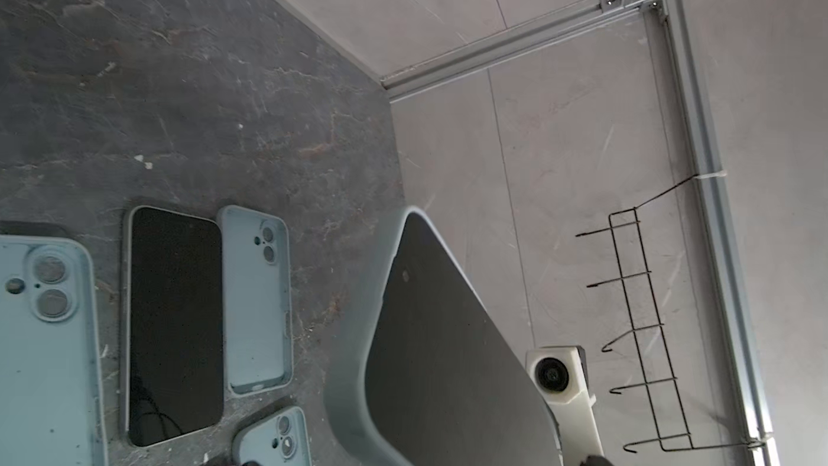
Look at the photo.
- Left or right: in which direction does the phone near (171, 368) need to move to be horizontally centred, with the camera kept still?
- Right.
- Considering the gripper fingers open to 3 centimetres, is the phone too wide to fit between them? Return a boolean.
- True
